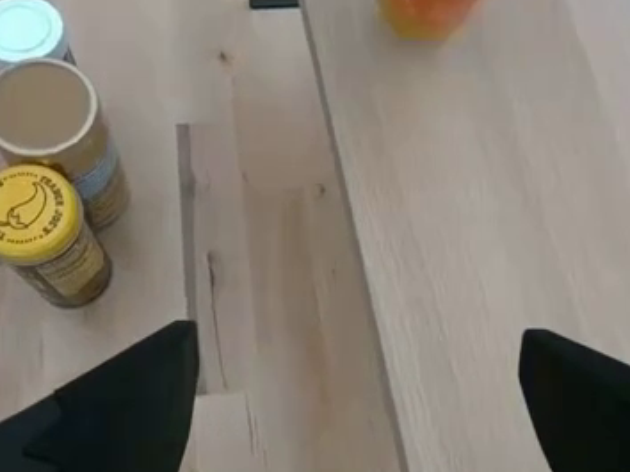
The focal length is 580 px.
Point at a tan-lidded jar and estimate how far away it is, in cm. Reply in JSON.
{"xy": [40, 111], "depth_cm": 29.7}
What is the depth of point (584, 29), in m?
0.32
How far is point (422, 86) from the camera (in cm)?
28.8
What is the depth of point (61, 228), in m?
0.28
